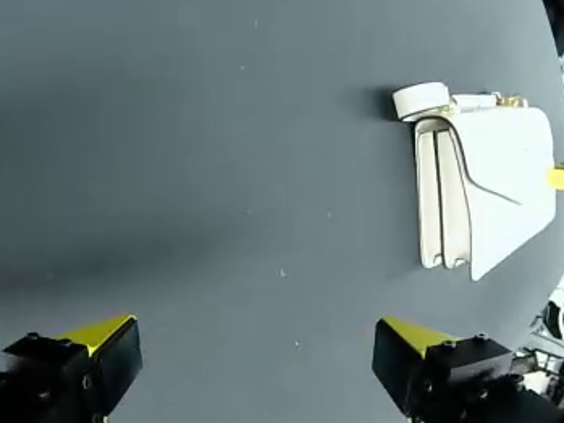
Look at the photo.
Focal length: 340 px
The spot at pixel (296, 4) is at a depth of 8.3 inches.
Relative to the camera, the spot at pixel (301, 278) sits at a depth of 9.1 inches.
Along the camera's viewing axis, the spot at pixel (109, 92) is 6.4 inches out.
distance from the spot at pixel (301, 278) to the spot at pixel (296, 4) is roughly 7.6 inches
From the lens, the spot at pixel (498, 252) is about 10.2 inches away.
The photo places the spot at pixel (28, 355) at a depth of 2.3 inches.
